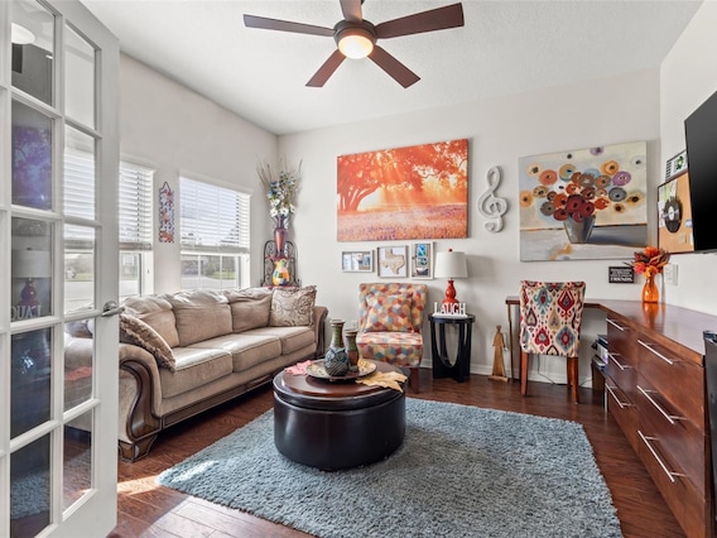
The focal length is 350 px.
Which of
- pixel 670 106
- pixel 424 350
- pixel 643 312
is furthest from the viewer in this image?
pixel 424 350

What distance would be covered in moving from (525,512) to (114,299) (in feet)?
6.78

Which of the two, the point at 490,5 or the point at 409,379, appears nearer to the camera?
the point at 490,5

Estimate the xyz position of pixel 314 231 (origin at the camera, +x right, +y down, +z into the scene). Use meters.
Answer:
(-0.55, -0.48, 4.56)

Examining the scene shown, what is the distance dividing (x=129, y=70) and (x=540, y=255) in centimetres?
404

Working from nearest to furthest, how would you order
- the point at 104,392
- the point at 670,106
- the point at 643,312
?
the point at 104,392
the point at 643,312
the point at 670,106

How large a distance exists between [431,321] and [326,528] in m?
2.31

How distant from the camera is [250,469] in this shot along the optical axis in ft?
6.49

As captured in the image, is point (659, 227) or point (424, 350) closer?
point (659, 227)

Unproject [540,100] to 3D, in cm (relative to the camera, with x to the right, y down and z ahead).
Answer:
(183, -169, 344)

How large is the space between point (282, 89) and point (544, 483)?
379 centimetres

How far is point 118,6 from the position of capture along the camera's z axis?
8.03ft

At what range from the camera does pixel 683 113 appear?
8.18 feet

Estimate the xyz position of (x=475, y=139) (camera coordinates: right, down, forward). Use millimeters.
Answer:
(1264, -1390, 3723)

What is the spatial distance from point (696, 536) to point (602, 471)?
686 mm

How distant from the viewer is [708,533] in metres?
1.15

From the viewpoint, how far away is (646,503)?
161 centimetres

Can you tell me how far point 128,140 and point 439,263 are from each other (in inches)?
119

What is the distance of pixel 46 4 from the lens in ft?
4.17

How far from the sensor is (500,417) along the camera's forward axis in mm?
2577

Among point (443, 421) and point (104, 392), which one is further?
point (443, 421)

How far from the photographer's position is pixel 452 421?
2.52m

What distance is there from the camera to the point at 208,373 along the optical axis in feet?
8.47
